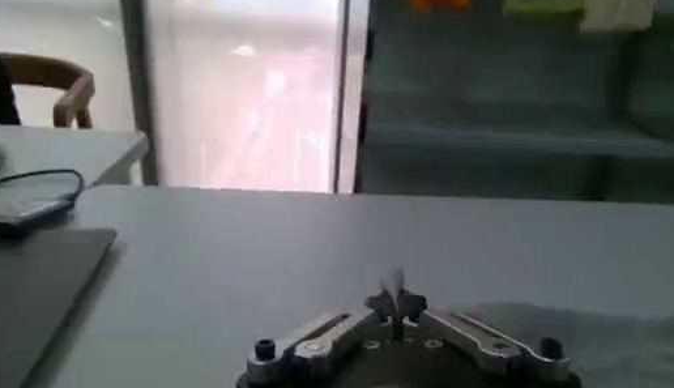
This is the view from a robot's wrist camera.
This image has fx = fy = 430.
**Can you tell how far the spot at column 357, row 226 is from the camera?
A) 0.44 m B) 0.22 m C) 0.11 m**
A

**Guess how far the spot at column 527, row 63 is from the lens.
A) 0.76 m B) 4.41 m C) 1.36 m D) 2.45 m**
C

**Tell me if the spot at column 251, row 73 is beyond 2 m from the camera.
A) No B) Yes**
A

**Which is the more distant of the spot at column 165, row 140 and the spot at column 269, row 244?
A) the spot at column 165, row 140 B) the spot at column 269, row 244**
A

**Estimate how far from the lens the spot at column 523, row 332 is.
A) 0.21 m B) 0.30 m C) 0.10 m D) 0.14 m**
B

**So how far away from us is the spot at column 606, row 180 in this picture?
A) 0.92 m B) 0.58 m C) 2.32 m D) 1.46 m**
D

